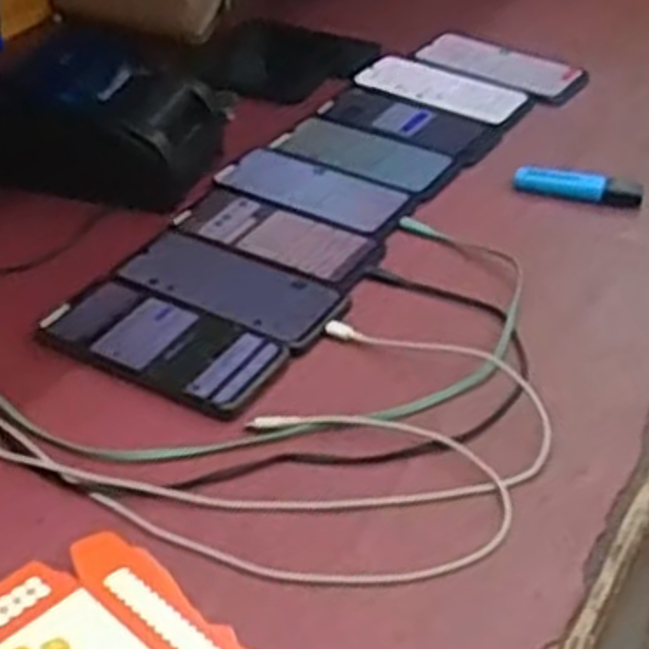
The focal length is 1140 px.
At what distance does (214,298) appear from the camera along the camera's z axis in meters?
0.839

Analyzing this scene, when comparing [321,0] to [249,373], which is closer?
[249,373]

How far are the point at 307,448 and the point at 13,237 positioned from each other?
35.3cm

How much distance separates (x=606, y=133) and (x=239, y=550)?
2.003 feet

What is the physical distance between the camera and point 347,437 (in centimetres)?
72.4

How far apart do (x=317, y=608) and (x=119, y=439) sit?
183 mm

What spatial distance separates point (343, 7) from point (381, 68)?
0.921ft

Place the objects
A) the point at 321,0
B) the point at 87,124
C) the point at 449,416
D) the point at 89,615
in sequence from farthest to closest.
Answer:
the point at 321,0 → the point at 87,124 → the point at 449,416 → the point at 89,615

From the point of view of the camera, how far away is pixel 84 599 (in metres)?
0.602

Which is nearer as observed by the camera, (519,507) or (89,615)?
(89,615)

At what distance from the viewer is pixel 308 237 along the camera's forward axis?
92.2 centimetres

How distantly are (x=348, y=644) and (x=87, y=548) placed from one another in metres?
0.155

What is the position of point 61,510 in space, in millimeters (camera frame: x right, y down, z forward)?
(-156, 110, 674)

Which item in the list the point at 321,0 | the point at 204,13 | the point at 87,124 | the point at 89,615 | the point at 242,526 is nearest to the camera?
the point at 89,615

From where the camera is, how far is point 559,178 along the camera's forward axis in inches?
38.96

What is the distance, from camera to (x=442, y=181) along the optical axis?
3.294 feet

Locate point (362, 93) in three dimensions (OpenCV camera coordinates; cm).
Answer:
(3.8, -23.2, 113.4)

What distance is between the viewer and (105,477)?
2.293ft

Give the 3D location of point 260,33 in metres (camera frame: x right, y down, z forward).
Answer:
(-0.074, -0.337, 1.304)

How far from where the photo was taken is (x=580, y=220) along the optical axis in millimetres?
956

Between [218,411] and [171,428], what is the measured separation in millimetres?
34

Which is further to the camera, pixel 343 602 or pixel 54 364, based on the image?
pixel 54 364

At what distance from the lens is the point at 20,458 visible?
28.09 inches
